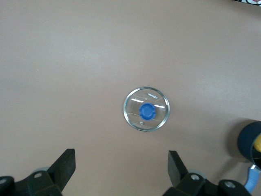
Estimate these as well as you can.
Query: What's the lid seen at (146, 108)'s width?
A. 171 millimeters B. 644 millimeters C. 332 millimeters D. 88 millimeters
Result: A.
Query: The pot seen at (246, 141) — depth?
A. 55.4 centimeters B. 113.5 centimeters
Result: A.
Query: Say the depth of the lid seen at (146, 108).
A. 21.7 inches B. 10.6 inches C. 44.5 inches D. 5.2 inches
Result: A.
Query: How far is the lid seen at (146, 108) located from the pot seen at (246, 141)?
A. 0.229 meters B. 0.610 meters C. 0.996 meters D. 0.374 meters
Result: D.
